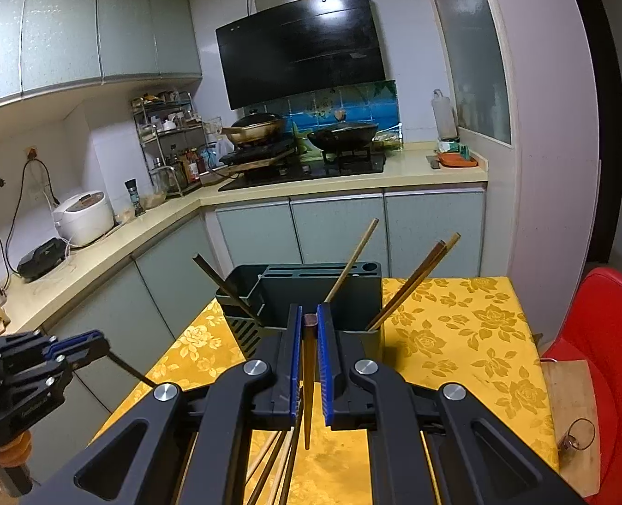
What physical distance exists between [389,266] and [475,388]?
817 mm

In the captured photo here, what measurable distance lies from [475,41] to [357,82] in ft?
2.115

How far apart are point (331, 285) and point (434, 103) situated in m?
1.247

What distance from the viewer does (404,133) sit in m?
1.342

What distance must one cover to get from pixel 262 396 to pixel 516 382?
15.96 inches

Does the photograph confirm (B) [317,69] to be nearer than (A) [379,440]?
No

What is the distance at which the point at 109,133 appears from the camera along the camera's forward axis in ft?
3.457

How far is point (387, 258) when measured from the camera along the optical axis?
1103 mm

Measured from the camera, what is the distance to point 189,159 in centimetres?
145.5

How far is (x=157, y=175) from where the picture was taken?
1348 mm

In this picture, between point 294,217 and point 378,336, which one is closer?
point 378,336

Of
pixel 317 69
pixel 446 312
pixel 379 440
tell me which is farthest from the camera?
pixel 317 69

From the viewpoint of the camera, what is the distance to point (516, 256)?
67.4 cm

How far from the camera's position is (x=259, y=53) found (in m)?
1.188

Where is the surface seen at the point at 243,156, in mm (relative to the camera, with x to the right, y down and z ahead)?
(-302, -431, 1197)

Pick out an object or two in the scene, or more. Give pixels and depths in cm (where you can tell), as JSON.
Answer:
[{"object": "brown chopstick", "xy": [308, 394]}, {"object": "tablecloth", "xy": [467, 334], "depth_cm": 40.7}]

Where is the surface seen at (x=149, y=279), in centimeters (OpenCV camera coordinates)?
(-60.2, 10.6, 93.8)

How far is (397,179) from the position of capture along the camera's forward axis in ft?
3.091
